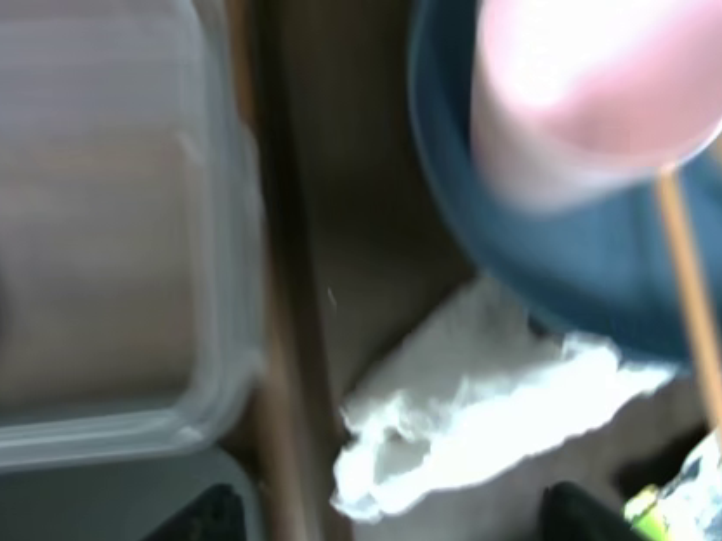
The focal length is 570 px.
What planar move lines the claw up with the pink cup seen at (613, 77), no forward motion in m?
0.068 metres to the right / 0.062 metres up
How much farther forward along the approach axis is the pink cup seen at (613, 77) than the fingertips in m?
0.109 metres
